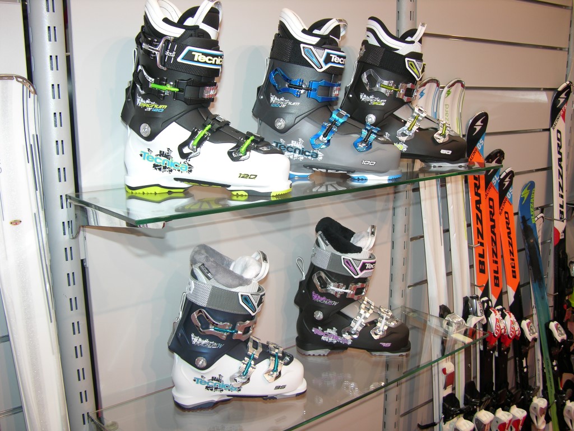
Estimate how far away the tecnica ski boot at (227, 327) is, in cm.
118.5
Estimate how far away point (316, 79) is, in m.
1.139
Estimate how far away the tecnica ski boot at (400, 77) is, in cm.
135.8
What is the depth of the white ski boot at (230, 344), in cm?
118.5
